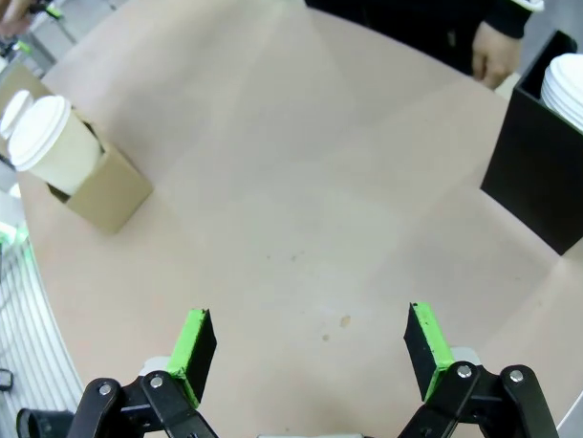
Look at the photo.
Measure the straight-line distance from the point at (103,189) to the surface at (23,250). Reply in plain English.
As the crow flies, the point at (103,189) to the surface at (23,250) is 54.9 cm.
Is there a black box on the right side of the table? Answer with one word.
Yes
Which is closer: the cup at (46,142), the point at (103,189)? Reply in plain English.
Comparing the cup at (46,142) and the point at (103,189), the smaller distance from the camera belongs to the cup.
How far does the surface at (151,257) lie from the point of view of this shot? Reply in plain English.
Seen from the camera, the surface at (151,257) lies at a depth of 38.0 cm.
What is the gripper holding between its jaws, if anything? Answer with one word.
Nothing
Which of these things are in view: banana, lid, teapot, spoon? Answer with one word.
Lid
